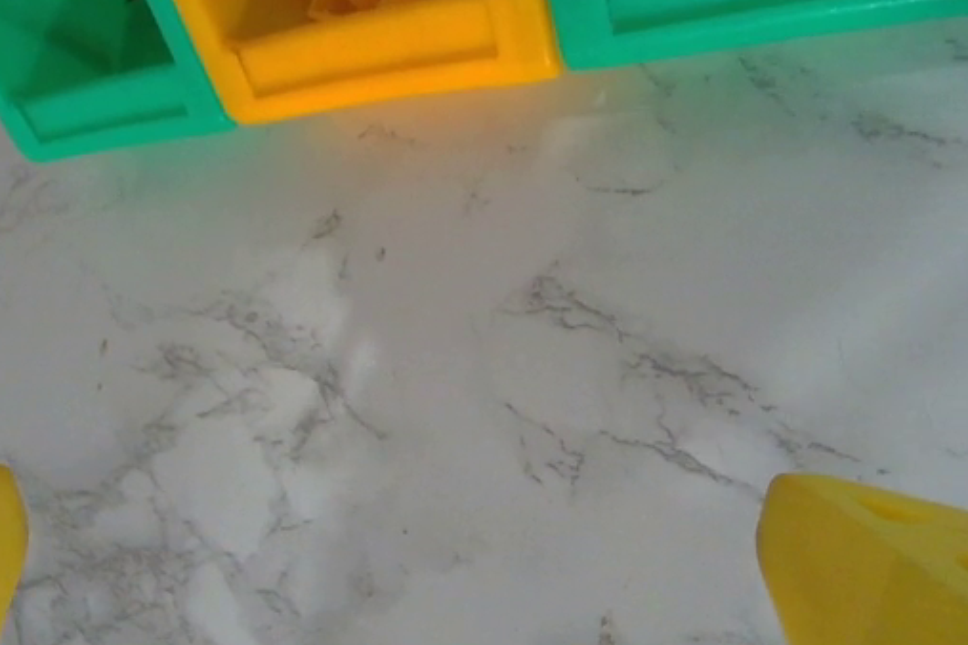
Give me the side offset to the orange bin located at (371, 65), measured from the fingertips. Measure in m. Format: JSON Use signs: + is right.
Answer:
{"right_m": -0.007}
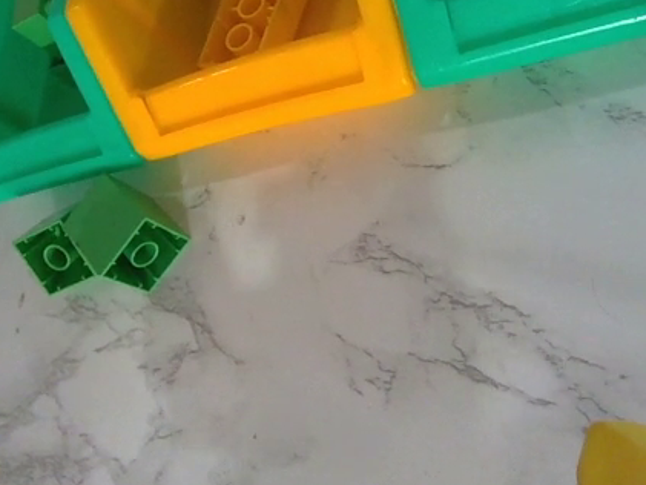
Give me the side offset to the yellow-orange bin located at (250, 106), measured from the fingertips. Measure in m. Format: JSON Use signs: + is right.
Answer:
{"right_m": -0.014}
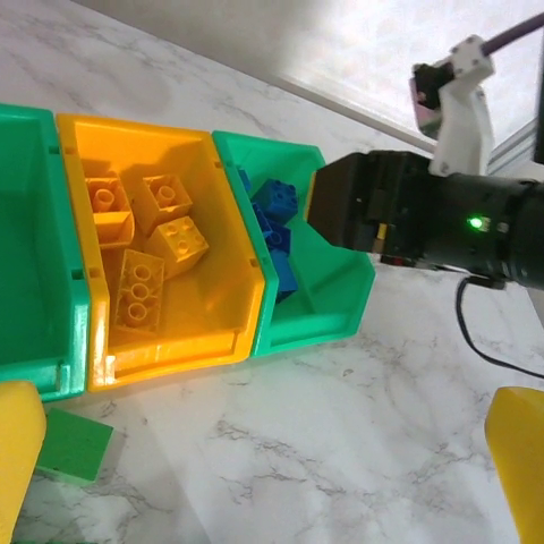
Give me the side offset to the green brick located at (75, 443), measured from the fingertips. Measure in m. Format: JSON Count right as positive.
Answer:
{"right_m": -0.108}
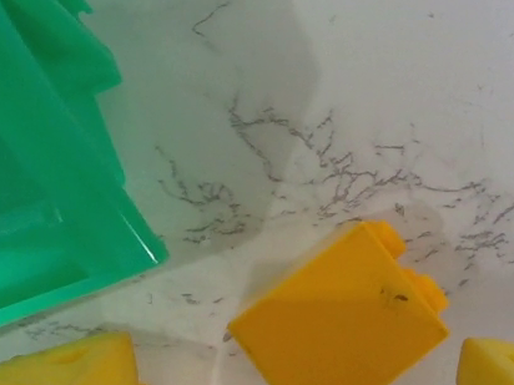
Give me the side offset to the green bin located at (9, 194), measured from the fingertips. Measure in m. Format: JSON Count right as positive.
Answer:
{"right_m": -0.082}
